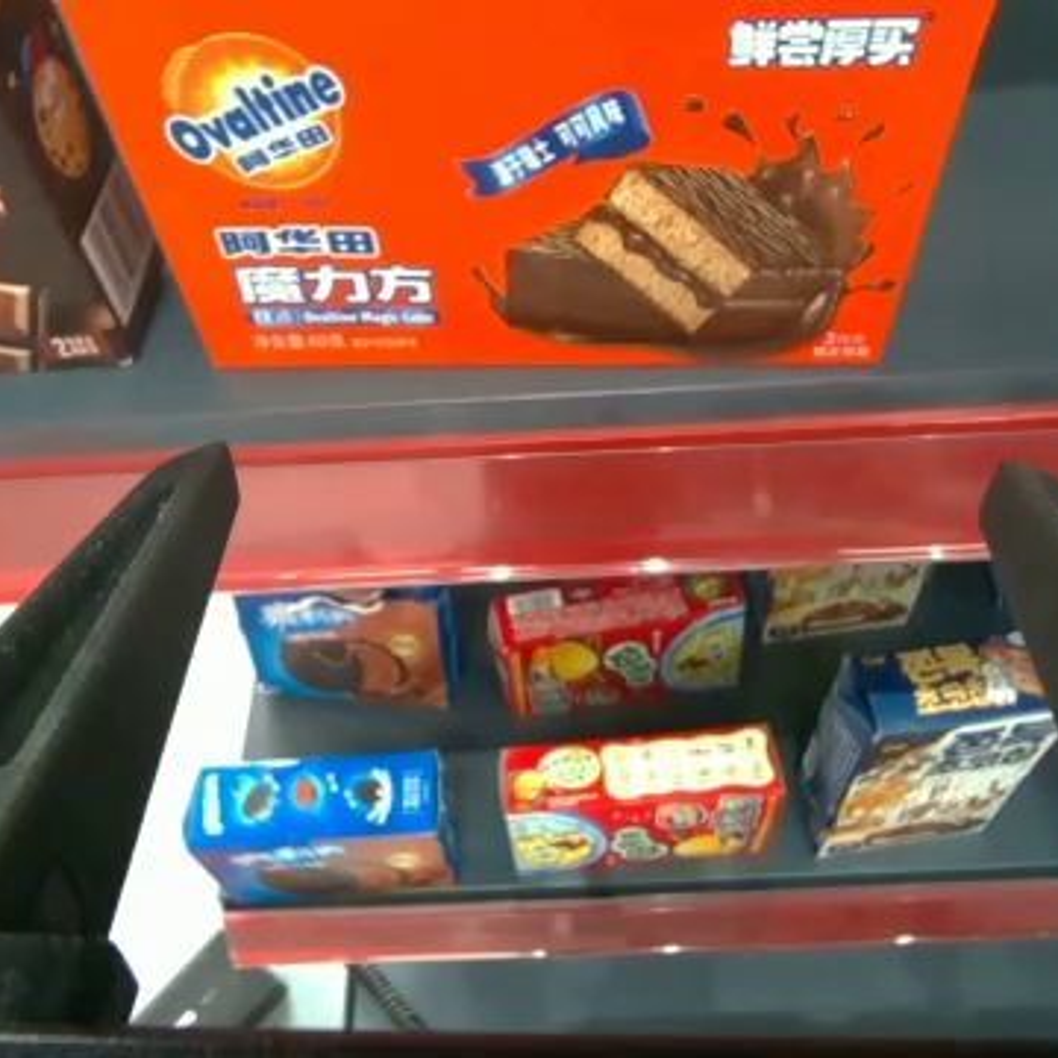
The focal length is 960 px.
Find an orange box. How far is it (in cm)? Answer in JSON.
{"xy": [562, 180], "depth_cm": 19.3}
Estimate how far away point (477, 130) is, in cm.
18.6
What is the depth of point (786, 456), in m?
0.22
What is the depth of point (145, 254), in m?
0.25
